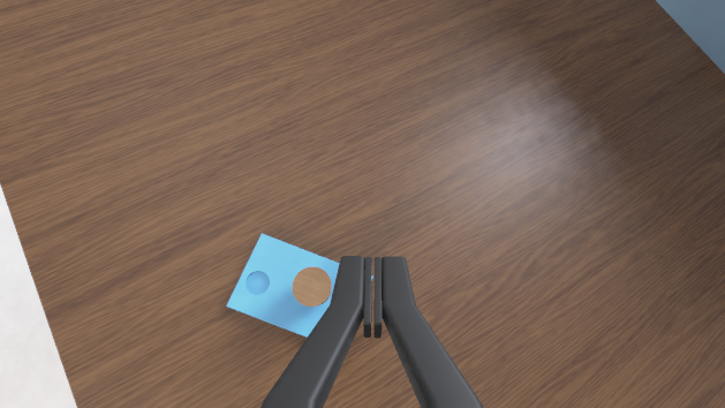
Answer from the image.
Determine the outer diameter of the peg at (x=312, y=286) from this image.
2.6 cm
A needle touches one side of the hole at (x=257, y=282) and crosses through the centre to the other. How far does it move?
1.8 cm
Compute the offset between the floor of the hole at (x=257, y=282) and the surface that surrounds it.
0.4 cm
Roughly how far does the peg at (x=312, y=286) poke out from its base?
4.3 cm
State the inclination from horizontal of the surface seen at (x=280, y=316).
0°
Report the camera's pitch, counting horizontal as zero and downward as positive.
72°
